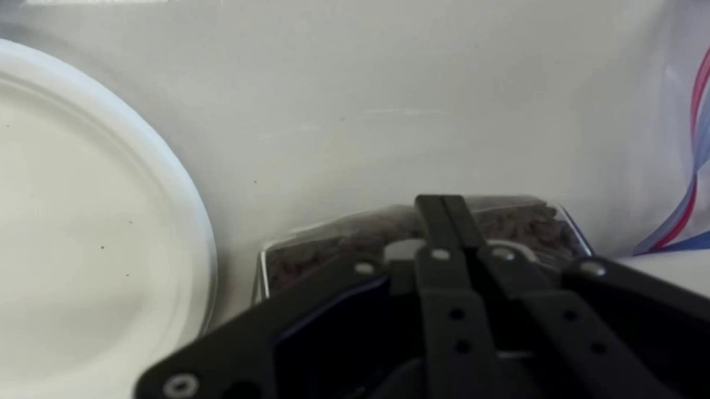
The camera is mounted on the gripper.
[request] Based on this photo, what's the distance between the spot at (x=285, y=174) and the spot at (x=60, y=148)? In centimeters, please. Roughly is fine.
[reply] Just about 11 cm.
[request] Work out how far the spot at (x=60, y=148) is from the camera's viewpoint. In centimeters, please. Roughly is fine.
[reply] It's roughly 25 cm from the lens.
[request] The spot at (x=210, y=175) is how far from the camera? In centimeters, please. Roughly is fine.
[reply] Estimated at 27 cm.
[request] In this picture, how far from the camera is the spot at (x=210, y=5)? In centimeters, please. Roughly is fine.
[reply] Around 23 cm.
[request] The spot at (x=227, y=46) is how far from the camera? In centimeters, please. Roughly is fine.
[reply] I'd say 24 cm.
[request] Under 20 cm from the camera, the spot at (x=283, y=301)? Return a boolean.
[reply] True
